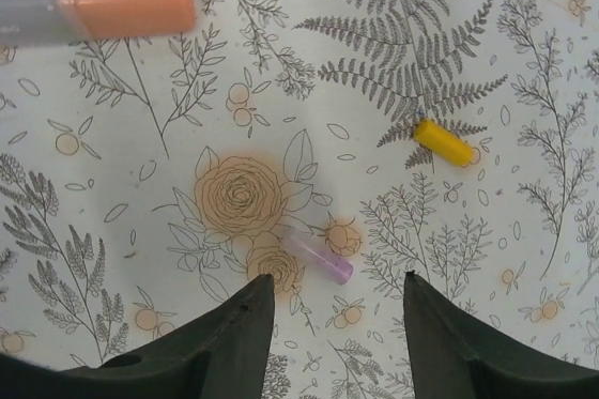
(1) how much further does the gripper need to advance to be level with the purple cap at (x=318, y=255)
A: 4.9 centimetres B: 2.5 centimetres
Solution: A
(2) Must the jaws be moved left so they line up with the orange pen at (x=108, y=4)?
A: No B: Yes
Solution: B
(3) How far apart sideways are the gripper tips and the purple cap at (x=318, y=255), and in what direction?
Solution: 1.2 centimetres to the left.
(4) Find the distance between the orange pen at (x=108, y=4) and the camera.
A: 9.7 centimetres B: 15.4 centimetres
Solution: B
